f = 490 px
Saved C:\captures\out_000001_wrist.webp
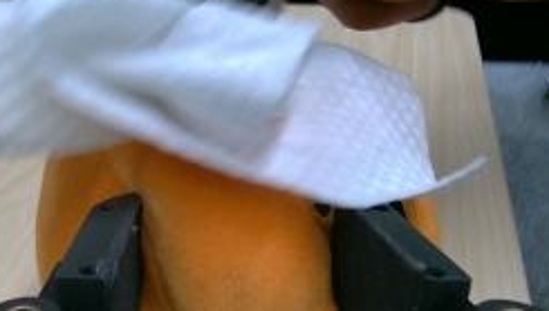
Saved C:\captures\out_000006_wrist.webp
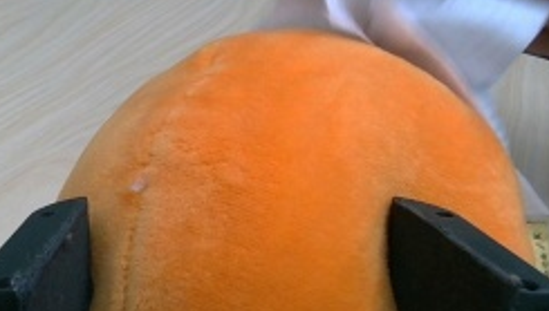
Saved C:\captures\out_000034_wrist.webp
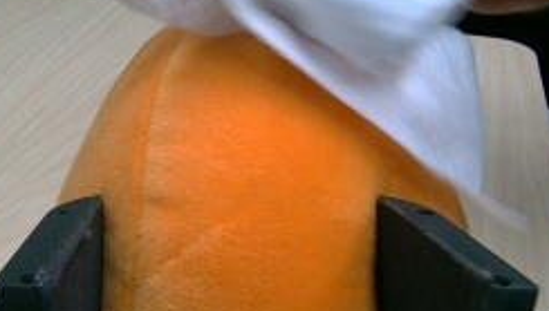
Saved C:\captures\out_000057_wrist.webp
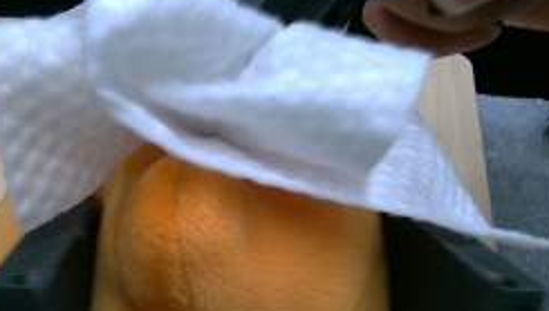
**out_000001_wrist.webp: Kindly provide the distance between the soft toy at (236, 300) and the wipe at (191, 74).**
3.8 centimeters

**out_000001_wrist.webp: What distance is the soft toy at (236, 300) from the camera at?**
8.0 centimeters

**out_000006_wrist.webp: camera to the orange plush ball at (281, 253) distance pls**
8.5 centimeters

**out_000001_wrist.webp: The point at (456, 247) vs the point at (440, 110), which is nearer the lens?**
the point at (456, 247)

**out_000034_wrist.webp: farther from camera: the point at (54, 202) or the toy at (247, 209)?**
the point at (54, 202)

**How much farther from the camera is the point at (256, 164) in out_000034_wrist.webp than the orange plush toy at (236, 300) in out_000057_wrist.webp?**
2.1 centimeters

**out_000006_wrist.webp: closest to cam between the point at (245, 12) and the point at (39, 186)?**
the point at (39, 186)

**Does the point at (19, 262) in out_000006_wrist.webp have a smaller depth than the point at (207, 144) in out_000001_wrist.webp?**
yes

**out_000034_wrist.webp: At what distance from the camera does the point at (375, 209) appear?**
9.8 centimeters

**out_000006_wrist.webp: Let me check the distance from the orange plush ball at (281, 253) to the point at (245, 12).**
35.0 centimeters

